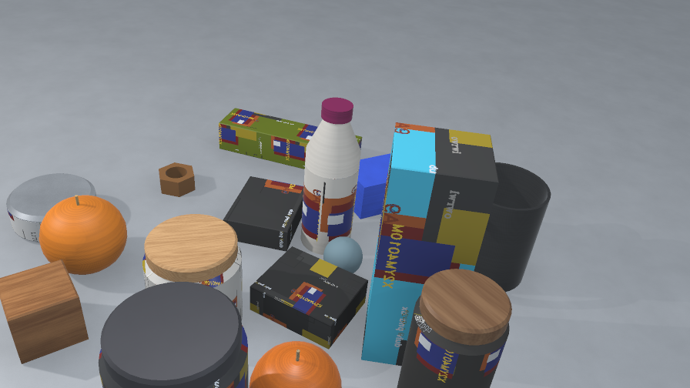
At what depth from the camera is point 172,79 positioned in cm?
95.0

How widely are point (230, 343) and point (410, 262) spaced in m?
0.162

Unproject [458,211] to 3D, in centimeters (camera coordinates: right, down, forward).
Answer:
(8.1, 1.2, 42.5)

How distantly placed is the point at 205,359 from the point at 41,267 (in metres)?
0.250

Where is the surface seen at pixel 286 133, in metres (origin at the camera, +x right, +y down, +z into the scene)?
(-0.074, -0.077, 0.763)

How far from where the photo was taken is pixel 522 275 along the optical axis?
0.619 metres

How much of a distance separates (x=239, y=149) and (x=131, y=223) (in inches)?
7.30

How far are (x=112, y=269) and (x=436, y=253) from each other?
332 millimetres

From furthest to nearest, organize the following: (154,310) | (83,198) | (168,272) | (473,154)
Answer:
(83,198), (168,272), (473,154), (154,310)

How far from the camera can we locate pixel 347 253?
1.930 feet

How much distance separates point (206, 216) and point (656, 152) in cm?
69.9

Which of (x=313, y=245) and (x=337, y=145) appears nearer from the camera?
(x=337, y=145)

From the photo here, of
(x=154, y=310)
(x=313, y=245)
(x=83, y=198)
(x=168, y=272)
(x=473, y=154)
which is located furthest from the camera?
(x=313, y=245)

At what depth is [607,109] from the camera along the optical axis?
100.2 cm

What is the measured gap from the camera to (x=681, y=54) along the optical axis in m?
1.264

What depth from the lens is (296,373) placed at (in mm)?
431

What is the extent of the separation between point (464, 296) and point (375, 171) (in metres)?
0.306

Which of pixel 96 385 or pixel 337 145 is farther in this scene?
pixel 337 145

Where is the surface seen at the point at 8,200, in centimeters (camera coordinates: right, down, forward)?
(-34.4, 0.7, 61.3)

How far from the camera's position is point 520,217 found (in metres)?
0.556

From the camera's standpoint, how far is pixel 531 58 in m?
1.168

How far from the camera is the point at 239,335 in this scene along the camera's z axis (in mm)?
358

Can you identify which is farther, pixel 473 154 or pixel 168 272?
pixel 168 272
